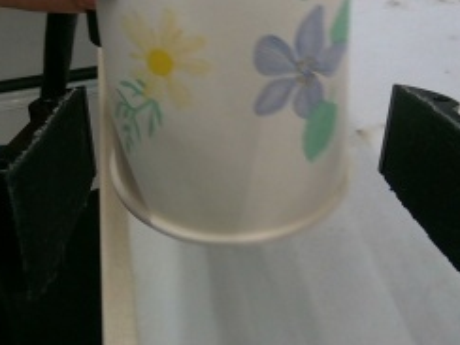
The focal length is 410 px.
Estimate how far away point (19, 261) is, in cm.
7.1
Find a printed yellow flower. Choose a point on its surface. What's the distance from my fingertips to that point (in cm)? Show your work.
Where the fingertips would meet: pixel (237, 157), depth ≈ 11.2 cm
Printed yellow flower: pixel (164, 51), depth ≈ 8.0 cm
Ahead = object depth − fingertip depth = 8.0 − 11.2 = -3.2 cm
Right of the fingertips ≈ -1.7 cm
Down from the fingertips ≈ -2.2 cm
Straight-line distance = √(ahead² + right² + down²) = √((-3.2)² + (-1.7)² + (-2.2)²) = 4.2 cm
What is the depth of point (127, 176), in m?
0.106
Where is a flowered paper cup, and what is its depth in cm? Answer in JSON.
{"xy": [223, 16], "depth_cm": 7.5}
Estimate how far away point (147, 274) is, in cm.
19.0
